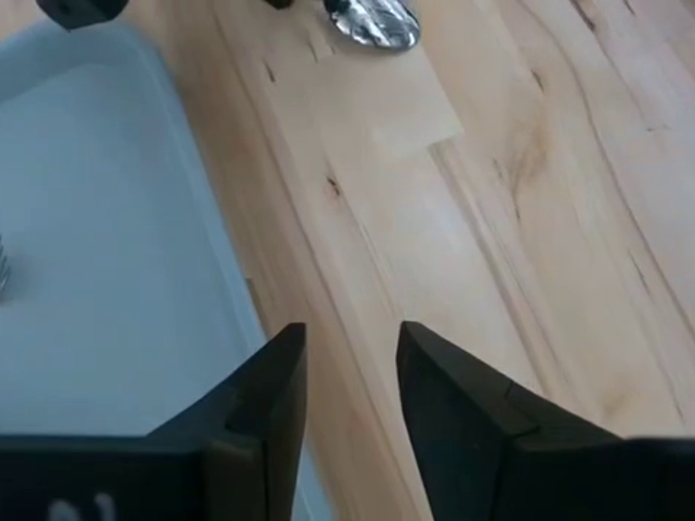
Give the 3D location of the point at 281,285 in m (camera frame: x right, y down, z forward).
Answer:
(-0.035, 0.013, 0.246)

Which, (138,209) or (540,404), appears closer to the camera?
(540,404)

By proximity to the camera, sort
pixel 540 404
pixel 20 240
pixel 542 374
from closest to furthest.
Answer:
pixel 540 404 < pixel 542 374 < pixel 20 240

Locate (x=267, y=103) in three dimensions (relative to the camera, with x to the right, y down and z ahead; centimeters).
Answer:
(-4.6, -8.9, 26.3)

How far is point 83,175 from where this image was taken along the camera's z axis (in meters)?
0.265

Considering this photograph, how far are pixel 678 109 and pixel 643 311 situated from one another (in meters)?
0.104

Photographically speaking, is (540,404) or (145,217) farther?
(145,217)

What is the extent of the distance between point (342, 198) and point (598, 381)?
15.2 centimetres

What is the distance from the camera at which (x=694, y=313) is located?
23.1 cm

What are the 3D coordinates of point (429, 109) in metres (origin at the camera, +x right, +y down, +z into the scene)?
(0.043, -0.081, 0.256)

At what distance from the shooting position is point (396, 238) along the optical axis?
0.246 m

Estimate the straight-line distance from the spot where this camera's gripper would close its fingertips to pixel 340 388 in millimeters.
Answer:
134

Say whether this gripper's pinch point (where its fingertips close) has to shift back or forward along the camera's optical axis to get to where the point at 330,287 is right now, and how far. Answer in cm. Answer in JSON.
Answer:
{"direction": "forward", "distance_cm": 13.5}

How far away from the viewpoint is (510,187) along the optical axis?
24.6cm

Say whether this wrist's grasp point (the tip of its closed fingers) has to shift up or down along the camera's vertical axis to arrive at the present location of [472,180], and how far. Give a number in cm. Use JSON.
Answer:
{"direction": "up", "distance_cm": 6.1}

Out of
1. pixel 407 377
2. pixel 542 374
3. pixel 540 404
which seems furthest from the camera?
pixel 542 374

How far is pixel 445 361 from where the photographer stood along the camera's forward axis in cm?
8.4

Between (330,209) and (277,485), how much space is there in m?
0.197

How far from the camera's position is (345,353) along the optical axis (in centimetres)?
23.9

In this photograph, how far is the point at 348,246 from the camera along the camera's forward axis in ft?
0.811

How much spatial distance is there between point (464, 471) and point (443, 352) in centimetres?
2.3

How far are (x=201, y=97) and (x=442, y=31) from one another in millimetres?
140

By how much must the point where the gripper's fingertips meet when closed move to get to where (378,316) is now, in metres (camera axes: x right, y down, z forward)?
(0.014, 0.009, 0.131)

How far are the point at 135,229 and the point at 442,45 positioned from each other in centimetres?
19.9

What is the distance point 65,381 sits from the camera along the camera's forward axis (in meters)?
0.245

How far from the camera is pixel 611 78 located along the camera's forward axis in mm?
251
